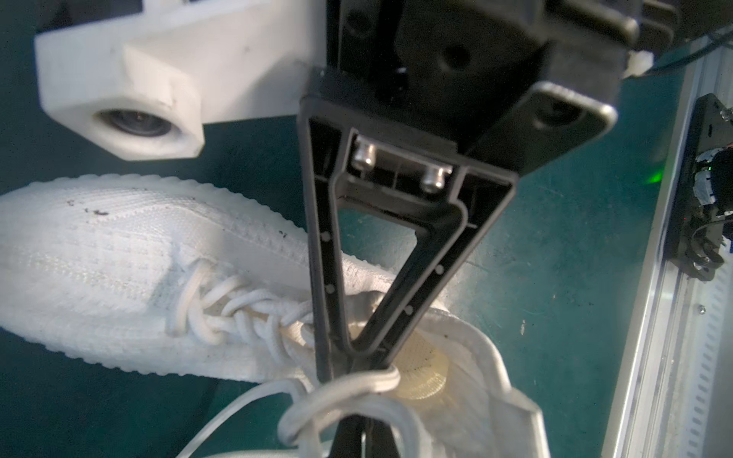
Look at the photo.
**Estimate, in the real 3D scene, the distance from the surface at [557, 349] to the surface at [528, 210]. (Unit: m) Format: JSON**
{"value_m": 0.117}

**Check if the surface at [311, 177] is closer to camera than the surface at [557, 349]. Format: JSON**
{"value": true}

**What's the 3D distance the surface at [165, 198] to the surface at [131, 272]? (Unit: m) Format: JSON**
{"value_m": 0.035}

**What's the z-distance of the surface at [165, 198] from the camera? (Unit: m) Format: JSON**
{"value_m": 0.121}

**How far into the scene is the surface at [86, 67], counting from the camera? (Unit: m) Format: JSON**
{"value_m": 0.067}

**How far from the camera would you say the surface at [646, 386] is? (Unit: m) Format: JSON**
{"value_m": 0.254}

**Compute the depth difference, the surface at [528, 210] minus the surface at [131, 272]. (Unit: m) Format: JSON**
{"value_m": 0.106}

